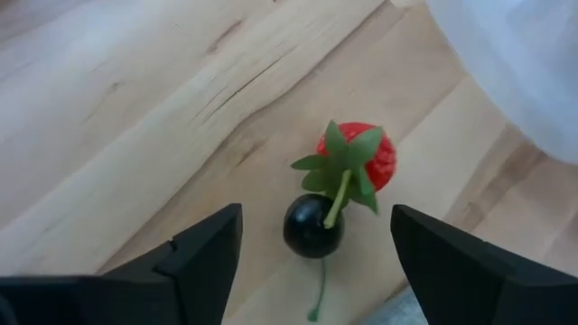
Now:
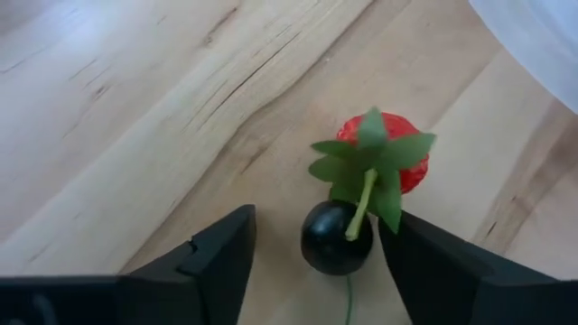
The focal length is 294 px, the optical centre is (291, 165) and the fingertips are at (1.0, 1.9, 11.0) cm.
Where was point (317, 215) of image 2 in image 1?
[298, 206]
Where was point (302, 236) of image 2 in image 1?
[285, 223]
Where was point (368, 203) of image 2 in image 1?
[344, 197]
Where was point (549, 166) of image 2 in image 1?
[501, 178]
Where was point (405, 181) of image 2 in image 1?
[374, 179]
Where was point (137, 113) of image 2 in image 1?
[148, 107]
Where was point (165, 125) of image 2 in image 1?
[171, 120]
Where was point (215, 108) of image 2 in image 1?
[217, 107]
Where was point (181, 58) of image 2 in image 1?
[189, 61]
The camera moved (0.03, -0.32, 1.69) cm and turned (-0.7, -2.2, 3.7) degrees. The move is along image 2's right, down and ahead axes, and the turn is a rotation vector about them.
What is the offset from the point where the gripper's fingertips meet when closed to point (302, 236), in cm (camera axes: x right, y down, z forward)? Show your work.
Same point in image 1: (285, 223)
Lens distortion: small
Without the rotation = (285, 223) rotated by (0.7, 2.2, -3.7) degrees = (300, 219)
Parallax in y = 219 - 236 = -17 px
Pixels from centre = 219 - 165 = 54 px
Depth = (focal length × move down - pixels from centre × move ahead) / parallax = (294 × (-0.32) - 54 × 1.69) / (-17) = (-94.08 - 91.26) / (-17) = -185.34 / (-17) = 10.9 cm
Right of the camera = (x - centre x) × depth / focal length = (302 - 291) × 10.9 / 294 = 0.4 cm
Down from the camera = (y - centre y) × depth / focal length = (236 - 165) × 10.9 / 294 = 2.6 cm
From the fingertips = (right, down, depth) - fingertips = (0.4, 2.6, 10.9) - (1.0, 1.9, 11.0) = (-0.6, 0.7, -0.1) cm
Between the fingers? yes
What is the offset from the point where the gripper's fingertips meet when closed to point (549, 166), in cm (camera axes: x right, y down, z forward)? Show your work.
Same point in image 1: (501, 178)
Lens distortion: small
Without the rotation = (501, 178) rotated by (0.7, 2.2, -3.7) degrees = (519, 160)
Parallax in x = 519 - 549 = -30 px
Pixels from centre = 519 - 291 = 228 px
Depth = (focal length × move right - pixels from centre × move ahead) / parallax = (294 × 0.03 - 228 × 1.69) / (-30) = (8.82 - 385.32) / (-30) = -376.5 / (-30) = 12.6 cm
Right of the camera ≈ 11.3 cm
Down from the camera ≈ 0.1 cm
From the fingertips = (right, down, depth) - fingertips = (11.3, 0.1, 12.6) - (1.0, 1.9, 11.0) = (10.3, -1.8, 1.6) cm
Between the fingers? no
